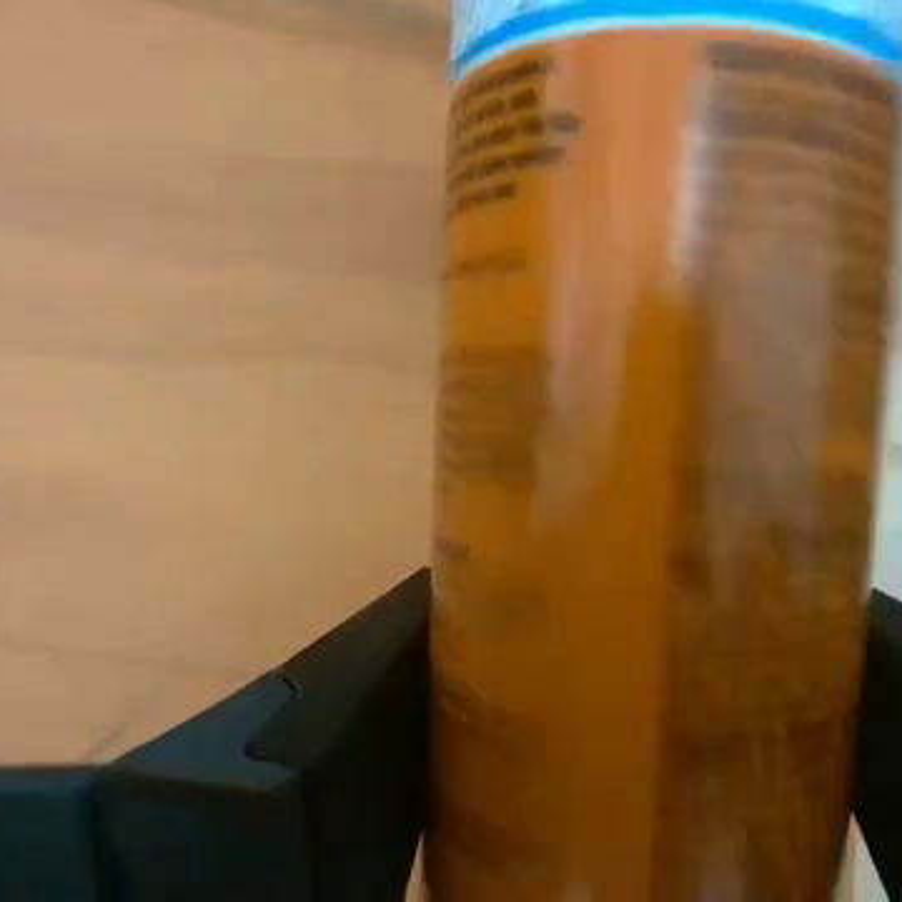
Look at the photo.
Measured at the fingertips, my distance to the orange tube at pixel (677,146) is 6.4 cm.
